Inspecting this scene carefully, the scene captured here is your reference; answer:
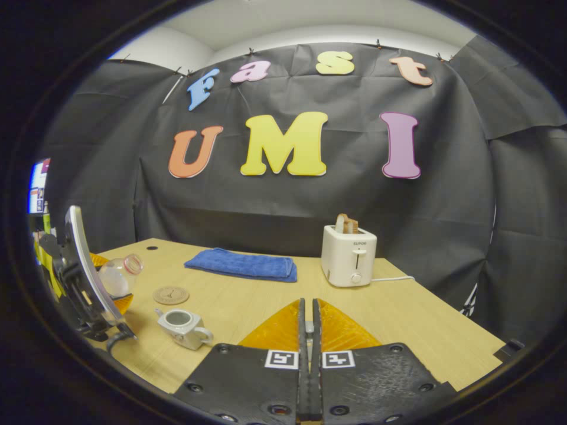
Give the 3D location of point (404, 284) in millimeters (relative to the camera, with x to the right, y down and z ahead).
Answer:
(352, 246, 441)

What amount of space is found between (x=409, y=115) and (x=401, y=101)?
0.309 ft

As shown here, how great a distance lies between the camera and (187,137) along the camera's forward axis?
0.89 metres

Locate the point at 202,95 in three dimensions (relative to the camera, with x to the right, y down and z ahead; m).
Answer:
(-0.546, -0.827, 0.900)

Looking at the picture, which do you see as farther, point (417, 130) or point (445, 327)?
point (417, 130)

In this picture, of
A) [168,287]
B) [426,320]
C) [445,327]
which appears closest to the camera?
[445,327]

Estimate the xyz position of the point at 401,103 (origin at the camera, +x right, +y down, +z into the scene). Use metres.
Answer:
(0.485, -0.553, 0.575)

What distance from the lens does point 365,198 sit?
26.15 inches

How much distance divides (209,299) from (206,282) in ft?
0.33

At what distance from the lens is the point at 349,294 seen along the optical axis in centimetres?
42.9

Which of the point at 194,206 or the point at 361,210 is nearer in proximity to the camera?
the point at 361,210

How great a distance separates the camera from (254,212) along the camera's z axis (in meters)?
0.77

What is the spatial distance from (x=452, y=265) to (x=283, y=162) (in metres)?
0.85

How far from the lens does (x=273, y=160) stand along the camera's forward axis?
763 millimetres

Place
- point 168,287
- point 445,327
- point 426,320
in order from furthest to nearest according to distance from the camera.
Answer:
point 168,287 → point 426,320 → point 445,327

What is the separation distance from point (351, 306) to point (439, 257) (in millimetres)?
485

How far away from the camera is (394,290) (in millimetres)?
421

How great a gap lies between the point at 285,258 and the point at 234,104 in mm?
890

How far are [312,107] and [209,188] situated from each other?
621mm

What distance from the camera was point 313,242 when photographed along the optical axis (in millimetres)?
736

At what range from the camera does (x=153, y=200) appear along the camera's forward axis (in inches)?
35.72

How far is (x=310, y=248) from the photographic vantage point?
0.74m

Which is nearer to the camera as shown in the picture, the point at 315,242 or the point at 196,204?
the point at 315,242
